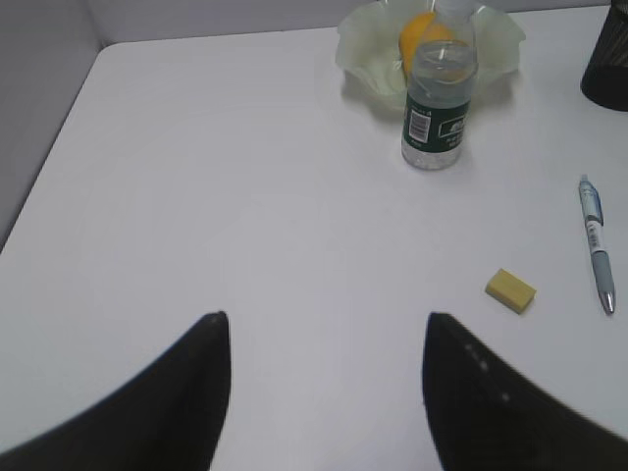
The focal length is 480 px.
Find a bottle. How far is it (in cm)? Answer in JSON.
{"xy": [442, 80], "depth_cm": 41.4}
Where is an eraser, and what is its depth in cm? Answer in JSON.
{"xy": [504, 287], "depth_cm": 38.5}
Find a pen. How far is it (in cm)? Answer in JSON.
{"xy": [590, 198], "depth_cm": 43.9}
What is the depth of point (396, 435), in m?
0.329
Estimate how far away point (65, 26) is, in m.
0.596
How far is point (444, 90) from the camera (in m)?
0.419
